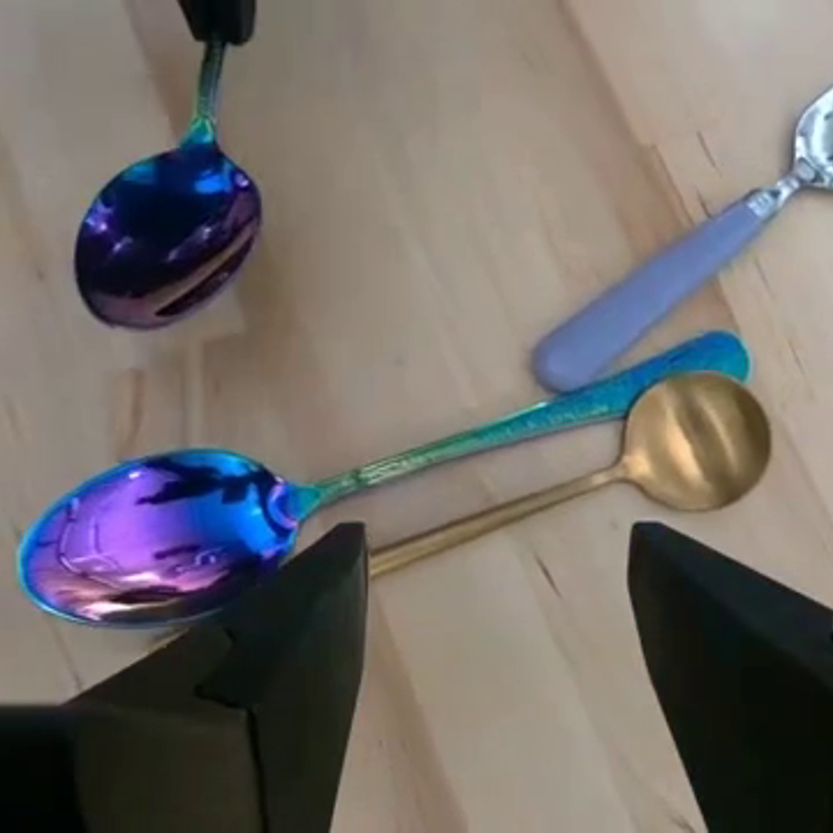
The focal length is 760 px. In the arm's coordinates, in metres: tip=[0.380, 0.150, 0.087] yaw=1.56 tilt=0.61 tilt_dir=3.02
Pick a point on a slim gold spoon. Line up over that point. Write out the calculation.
Slim gold spoon: pixel (632, 470)
Where the gripper would land: (448, 576)
Gap right in the image ~ 0.053 m
Gap up in the image ~ 0.031 m
Image right, in the arm's axes = (cos(yaw), sin(yaw)) = (cos(1.56), sin(1.56)) = (0.011, 1.000)
Image up, in the arm's axes = (-sin(yaw), cos(yaw)) = (-1.000, 0.011)
Move = gap right * image right + gap up * image up = 0.053 * (0.011, 1.000) + 0.031 * (-1.000, 0.011) = (-0.030, 0.053) m
Goal = tip + move = (0.380, 0.150) + (-0.030, 0.053) = (0.350, 0.203) m
Distance to move = sqrt((-0.030)**2 + 0.053**2) = 0.061 m
Already lined up (within 0.02 m)? 0.061 >= 0.02, so no
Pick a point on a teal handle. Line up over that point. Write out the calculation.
Teal handle: pixel (311, 500)
Where the gripper would land: (448, 576)
Gap right in the image ~ -0.038 m
Gap up in the image ~ 0.020 m
Image right, in the arm's axes = (cos(yaw), sin(yaw)) = (cos(1.56), sin(1.56)) = (0.011, 1.000)
Image up, in the arm's axes = (-sin(yaw), cos(yaw)) = (-1.000, 0.011)
Move = gap right * image right + gap up * image up = -0.038 * (0.011, 1.000) + 0.020 * (-1.000, 0.011) = (-0.020, -0.038) m
Goal = tip + move = (0.380, 0.150) + (-0.020, -0.038) = (0.360, 0.112) m
Distance to move = sqrt((-0.020)**2 + (-0.038)**2) = 0.043 m
Already lined up (within 0.02 m)? 0.043 >= 0.02, so no
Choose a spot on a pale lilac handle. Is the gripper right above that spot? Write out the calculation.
Pale lilac handle: pixel (658, 295)
Where the gripper would land: (448, 576)
Gap right in the image ~ 0.062 m
Gap up in the image ~ 0.083 m
Image right, in the arm's axes = (cos(yaw), sin(yaw)) = (cos(1.56), sin(1.56)) = (0.011, 1.000)
Image up, in the arm's axes = (-sin(yaw), cos(yaw)) = (-1.000, 0.011)
Move = gap right * image right + gap up * image up = 0.062 * (0.011, 1.000) + 0.083 * (-1.000, 0.011) = (-0.082, 0.063) m
Goal = tip + move = (0.380, 0.150) + (-0.082, 0.063) = (0.298, 0.213) m
Distance to move = sqrt((-0.082)**2 + 0.063**2) = 0.103 m
Lined up (within 0.02 m)? 0.103 >= 0.02, so no
